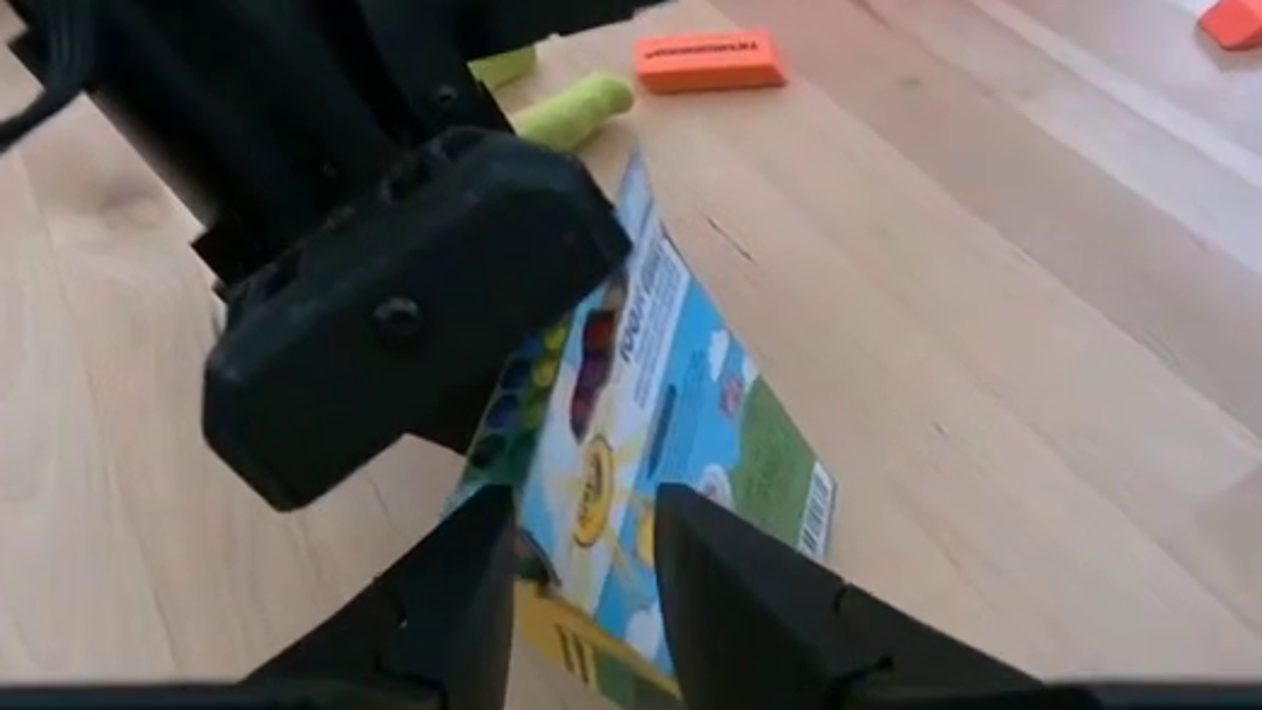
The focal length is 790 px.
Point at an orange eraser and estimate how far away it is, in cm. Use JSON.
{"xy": [706, 61], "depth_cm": 29.4}
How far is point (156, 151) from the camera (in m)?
0.146
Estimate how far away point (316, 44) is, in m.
0.137
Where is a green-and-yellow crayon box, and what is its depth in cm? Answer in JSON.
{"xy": [635, 405], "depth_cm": 13.5}
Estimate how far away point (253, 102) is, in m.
0.138
